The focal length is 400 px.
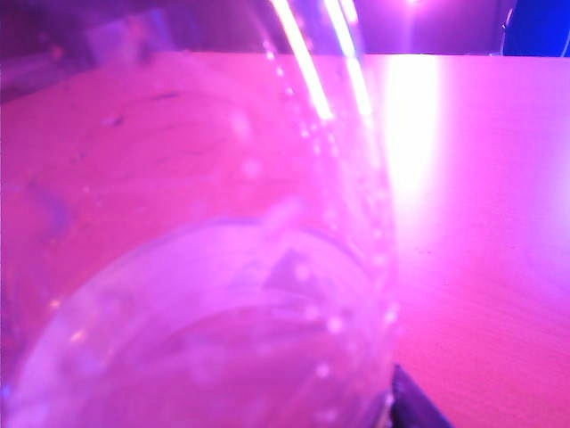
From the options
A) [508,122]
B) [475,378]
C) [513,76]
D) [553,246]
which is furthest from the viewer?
[513,76]

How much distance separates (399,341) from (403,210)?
4.68 inches

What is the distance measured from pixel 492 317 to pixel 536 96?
33.1cm

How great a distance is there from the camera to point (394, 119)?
44.3 cm

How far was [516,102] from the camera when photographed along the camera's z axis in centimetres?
43.8

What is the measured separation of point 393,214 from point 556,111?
24.0 centimetres

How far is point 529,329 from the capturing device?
211mm

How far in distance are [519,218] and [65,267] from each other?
38.7 centimetres

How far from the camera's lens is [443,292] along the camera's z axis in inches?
9.40

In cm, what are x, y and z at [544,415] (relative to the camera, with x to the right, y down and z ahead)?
(11.0, 8.8, 17.5)

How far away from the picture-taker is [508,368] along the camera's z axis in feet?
0.64

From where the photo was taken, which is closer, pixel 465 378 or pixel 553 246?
pixel 465 378

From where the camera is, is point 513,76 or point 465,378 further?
point 513,76

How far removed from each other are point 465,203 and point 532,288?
8.8 centimetres

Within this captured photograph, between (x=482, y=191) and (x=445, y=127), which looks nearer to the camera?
(x=482, y=191)

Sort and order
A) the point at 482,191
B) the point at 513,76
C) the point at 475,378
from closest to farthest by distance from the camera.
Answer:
1. the point at 475,378
2. the point at 482,191
3. the point at 513,76

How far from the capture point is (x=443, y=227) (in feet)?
0.94

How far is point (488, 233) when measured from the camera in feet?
0.90

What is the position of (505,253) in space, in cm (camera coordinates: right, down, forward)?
(13.6, 2.6, 25.8)

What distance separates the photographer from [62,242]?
1.315ft

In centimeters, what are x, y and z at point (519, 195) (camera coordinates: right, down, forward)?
(17.2, -1.3, 30.5)

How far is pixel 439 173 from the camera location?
34.3cm

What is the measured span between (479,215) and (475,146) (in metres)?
0.11
